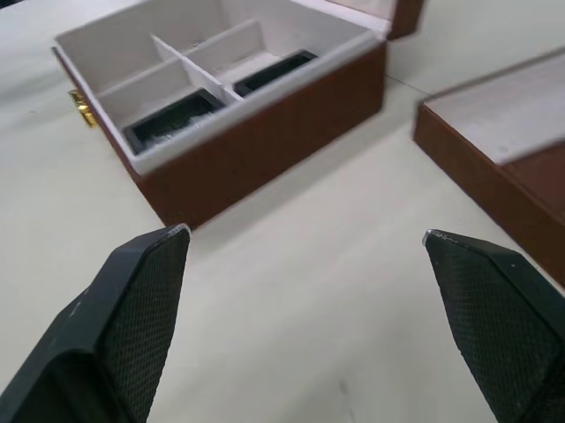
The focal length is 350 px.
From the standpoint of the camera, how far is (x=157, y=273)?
2.99 inches

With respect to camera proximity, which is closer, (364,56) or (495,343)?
(495,343)

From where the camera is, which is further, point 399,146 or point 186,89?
point 186,89

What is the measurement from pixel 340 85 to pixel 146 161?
0.117m

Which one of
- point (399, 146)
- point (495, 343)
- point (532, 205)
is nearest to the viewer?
point (495, 343)

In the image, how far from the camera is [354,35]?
0.736ft

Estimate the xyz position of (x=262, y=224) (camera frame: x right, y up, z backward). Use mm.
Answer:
(-10, -7, -196)

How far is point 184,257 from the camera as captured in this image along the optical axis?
0.098m

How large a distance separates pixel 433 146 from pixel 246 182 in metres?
0.112

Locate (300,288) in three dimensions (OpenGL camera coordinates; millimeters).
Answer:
(9, -37, -165)

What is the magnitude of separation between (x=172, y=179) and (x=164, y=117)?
0.311 ft

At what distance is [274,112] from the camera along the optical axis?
186 mm

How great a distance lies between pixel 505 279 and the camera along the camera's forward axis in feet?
0.223

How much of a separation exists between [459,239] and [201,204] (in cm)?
13.7

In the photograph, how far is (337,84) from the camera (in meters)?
0.200

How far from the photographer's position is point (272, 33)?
0.301 metres

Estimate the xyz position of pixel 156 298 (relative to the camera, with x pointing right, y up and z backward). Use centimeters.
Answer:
(-2.7, -1.9, -7.5)

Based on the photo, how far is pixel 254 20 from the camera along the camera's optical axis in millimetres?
306

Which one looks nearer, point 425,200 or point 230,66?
point 425,200

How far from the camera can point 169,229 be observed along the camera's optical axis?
0.091m

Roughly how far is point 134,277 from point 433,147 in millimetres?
188

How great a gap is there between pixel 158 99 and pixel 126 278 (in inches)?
10.10

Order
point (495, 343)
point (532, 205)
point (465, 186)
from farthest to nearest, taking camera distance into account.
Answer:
point (465, 186), point (532, 205), point (495, 343)
